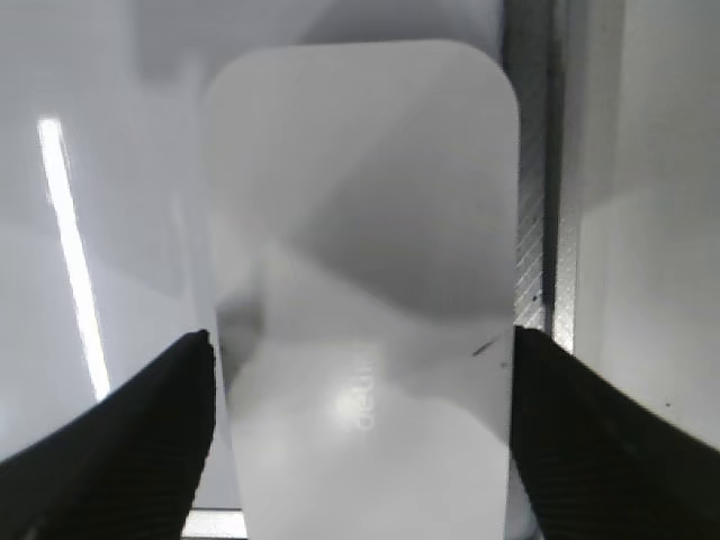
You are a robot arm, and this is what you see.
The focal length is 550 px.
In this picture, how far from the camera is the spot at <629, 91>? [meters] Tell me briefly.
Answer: The spot at <629, 91> appears at a camera distance of 0.129 m.
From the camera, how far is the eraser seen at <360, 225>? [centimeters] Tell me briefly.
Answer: The eraser seen at <360, 225> is at a depth of 10.4 cm.
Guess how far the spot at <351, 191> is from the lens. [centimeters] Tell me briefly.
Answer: The camera sees the spot at <351, 191> at a depth of 10.3 cm.
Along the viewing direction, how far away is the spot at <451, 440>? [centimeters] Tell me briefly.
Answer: The distance between the lens and the spot at <451, 440> is 11.5 cm.
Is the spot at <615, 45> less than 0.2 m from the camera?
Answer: yes
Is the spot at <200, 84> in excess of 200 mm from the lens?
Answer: no
